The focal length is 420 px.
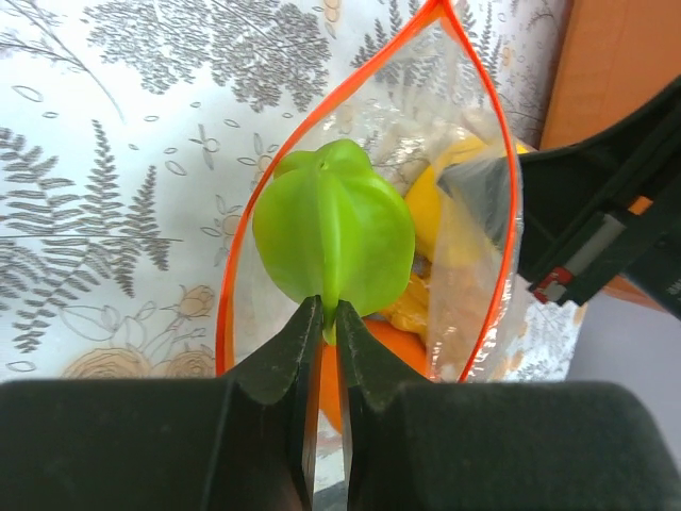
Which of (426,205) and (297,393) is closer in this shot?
(297,393)

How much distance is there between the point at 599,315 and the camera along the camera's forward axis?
63.4 centimetres

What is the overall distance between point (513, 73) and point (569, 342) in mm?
420

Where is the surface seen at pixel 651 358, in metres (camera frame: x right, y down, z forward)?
(0.454, 0.140, 0.586)

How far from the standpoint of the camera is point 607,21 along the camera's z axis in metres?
0.328

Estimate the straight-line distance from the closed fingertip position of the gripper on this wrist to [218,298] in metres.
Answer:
0.093

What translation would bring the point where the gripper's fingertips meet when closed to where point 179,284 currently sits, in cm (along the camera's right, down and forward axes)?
(-7.4, -0.5, 5.7)

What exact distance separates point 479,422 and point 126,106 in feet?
0.615

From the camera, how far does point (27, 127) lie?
0.154 meters

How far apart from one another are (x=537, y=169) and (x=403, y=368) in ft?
0.476

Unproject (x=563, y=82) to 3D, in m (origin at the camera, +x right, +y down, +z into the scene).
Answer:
(0.199, -0.152, 0.355)

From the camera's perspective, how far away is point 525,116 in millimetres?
373

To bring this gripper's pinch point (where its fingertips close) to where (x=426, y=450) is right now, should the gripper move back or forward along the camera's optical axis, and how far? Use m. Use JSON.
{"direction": "back", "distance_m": 0.114}

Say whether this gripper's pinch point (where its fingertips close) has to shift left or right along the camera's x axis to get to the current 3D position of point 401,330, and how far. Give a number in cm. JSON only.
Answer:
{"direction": "right", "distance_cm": 4.2}

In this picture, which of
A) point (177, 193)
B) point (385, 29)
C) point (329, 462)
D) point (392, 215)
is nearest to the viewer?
point (392, 215)

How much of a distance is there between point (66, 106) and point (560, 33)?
0.408 metres

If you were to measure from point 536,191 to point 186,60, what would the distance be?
0.555 ft

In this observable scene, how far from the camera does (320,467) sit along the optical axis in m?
0.310

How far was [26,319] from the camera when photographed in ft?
0.552

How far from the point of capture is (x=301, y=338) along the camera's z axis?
0.105m

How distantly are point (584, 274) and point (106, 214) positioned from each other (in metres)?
0.203

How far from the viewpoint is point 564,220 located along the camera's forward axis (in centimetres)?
18.4

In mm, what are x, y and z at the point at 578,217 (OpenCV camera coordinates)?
(104, -18, 174)

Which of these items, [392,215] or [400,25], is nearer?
[392,215]

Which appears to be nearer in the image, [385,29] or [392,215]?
[392,215]

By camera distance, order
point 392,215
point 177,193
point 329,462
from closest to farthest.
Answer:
point 392,215 → point 177,193 → point 329,462

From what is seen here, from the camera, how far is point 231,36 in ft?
0.634
